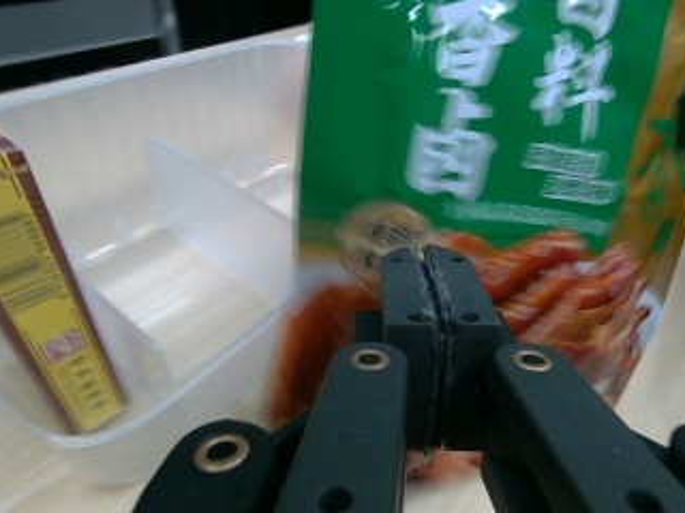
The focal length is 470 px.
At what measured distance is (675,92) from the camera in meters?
0.144

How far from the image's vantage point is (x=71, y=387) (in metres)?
0.173

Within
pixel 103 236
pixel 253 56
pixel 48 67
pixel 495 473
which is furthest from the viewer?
pixel 48 67

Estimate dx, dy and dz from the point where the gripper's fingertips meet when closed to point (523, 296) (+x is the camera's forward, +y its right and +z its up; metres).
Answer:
(0.013, 0.031, -0.003)

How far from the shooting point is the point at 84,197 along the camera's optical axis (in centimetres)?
25.6

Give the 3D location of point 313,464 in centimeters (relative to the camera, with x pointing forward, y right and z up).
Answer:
(5.2, -0.3, -2.3)

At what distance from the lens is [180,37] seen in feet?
5.579

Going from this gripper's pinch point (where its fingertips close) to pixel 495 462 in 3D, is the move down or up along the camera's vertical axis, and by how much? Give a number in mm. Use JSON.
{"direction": "down", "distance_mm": 26}

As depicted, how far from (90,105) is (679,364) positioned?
0.338 metres

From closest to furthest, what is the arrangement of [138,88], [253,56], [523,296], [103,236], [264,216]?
1. [523,296]
2. [264,216]
3. [138,88]
4. [103,236]
5. [253,56]

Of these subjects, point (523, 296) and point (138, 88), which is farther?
point (138, 88)

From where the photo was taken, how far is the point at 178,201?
10.54 inches

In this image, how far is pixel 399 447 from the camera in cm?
5.4

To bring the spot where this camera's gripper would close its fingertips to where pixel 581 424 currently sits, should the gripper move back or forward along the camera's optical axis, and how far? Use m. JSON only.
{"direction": "back", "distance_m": 0.057}

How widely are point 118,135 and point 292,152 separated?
0.424 ft

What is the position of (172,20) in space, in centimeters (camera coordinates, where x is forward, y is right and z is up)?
(162.0, -57.3, 80.2)

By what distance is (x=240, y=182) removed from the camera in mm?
332

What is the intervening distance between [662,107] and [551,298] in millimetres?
78

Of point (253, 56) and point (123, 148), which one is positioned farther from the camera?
point (253, 56)

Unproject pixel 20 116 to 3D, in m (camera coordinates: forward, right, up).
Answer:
(0.217, -0.142, 0.062)

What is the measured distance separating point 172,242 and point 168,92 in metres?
0.085

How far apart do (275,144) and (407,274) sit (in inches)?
10.46

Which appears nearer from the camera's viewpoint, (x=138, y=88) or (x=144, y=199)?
(x=138, y=88)

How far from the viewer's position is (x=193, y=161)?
0.237m

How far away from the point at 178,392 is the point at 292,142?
0.233m

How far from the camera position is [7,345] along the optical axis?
0.488 ft

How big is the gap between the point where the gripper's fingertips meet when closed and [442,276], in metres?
0.018
